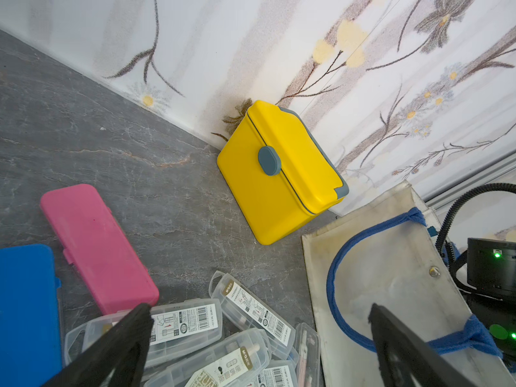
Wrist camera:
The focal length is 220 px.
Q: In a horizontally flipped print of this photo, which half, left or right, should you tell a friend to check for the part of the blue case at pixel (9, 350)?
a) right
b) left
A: a)
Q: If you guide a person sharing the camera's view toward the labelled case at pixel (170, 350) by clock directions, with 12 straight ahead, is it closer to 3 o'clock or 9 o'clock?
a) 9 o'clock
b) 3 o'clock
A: a)
